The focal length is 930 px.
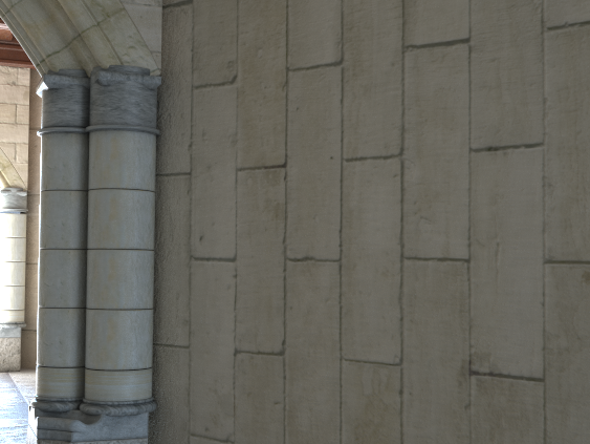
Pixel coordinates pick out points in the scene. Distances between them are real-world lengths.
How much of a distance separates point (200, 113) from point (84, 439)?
1317 mm

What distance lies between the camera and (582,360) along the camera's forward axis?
258 centimetres

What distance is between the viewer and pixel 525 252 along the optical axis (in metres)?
2.71

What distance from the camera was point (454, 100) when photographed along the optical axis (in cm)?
290

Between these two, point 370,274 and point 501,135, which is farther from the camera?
point 370,274

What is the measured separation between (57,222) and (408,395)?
1.59 metres

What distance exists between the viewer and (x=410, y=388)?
2.95m

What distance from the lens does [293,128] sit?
3333 millimetres

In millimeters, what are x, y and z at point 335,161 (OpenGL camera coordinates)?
(142, 209, -3201)

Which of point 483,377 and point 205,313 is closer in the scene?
point 483,377

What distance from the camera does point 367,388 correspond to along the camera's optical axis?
306cm

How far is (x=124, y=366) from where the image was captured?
11.7ft

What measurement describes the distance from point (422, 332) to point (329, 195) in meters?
0.59

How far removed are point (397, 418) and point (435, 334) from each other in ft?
1.02

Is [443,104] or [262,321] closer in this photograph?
[443,104]

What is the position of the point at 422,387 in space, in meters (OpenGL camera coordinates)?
(0.41, -0.53, -2.92)

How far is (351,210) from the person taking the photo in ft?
10.3

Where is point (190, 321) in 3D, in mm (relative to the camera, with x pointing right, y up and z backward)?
(-408, -390, -3636)

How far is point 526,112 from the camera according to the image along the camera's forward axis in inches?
108

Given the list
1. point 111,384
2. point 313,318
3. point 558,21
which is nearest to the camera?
point 558,21

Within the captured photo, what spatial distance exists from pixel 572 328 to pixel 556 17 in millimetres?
900

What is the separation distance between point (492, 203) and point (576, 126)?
34cm

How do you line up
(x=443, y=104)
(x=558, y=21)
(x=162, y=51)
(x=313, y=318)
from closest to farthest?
1. (x=558, y=21)
2. (x=443, y=104)
3. (x=313, y=318)
4. (x=162, y=51)
